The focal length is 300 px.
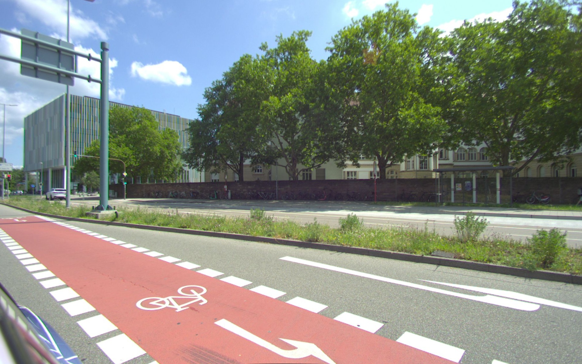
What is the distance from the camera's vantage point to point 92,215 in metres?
13.0

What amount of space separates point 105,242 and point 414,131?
22.2 metres

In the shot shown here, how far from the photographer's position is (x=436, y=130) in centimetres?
2190

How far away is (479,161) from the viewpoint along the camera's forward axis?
6115 centimetres

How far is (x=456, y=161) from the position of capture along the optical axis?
61356mm

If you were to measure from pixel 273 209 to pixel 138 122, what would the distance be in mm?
42030

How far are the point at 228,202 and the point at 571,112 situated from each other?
2949 centimetres

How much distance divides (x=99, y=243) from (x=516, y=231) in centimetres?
1266

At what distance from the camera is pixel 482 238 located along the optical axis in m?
6.38

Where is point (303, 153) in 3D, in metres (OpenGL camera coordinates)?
(2.27, 3.48, -40.01)

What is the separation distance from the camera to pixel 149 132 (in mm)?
49638

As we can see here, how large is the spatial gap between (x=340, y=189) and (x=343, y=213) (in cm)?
1215

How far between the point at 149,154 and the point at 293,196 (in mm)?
29903

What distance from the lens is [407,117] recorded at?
23.2m

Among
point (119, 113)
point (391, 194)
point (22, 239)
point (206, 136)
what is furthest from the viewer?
point (119, 113)

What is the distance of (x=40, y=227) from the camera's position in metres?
11.5

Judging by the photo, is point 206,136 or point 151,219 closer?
point 151,219

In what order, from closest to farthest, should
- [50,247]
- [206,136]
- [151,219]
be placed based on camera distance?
[50,247], [151,219], [206,136]

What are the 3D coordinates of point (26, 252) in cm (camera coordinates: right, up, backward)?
(-587, -157, -684)

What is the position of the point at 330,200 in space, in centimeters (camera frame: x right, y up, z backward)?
(470, -203, -3209)

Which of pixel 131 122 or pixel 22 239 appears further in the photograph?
pixel 131 122

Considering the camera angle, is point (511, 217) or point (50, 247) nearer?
point (50, 247)

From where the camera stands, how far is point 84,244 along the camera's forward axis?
7656mm
